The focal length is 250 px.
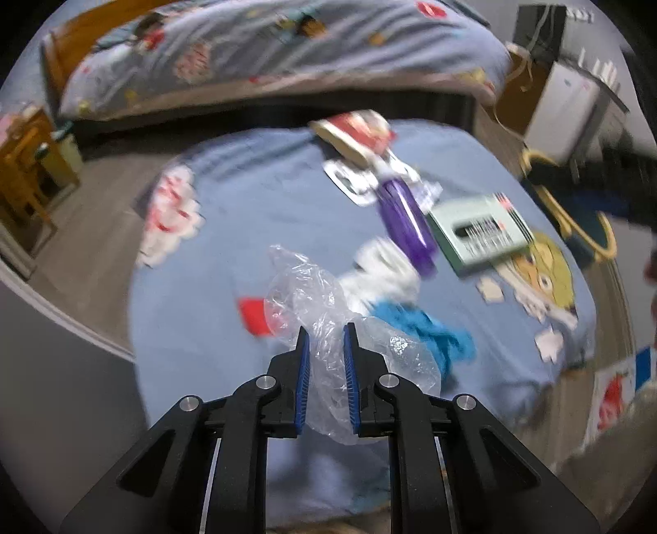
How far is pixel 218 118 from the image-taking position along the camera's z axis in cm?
82.2

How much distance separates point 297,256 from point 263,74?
607 millimetres

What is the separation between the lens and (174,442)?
0.045 m

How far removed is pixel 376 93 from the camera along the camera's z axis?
1.607 feet

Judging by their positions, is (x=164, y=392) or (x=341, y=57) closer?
(x=164, y=392)

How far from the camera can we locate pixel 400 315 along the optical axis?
171 millimetres

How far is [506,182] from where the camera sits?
0.990ft

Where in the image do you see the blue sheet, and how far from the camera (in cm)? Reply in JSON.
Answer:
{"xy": [246, 205], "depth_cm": 24.6}

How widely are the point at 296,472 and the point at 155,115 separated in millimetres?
1123

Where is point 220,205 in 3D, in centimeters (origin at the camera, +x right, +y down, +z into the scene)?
(-11.4, -7.0, 24.3)

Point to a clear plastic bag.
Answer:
(328, 311)

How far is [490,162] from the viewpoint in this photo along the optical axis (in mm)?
324

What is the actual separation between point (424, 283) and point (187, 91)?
844mm

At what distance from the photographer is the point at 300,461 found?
0.424 ft

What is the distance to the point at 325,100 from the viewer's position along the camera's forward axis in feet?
1.797

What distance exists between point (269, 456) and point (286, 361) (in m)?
0.100

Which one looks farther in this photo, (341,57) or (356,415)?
(341,57)

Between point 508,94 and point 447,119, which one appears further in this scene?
point 508,94

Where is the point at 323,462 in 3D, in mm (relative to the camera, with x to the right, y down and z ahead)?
(-3, 123, 129)
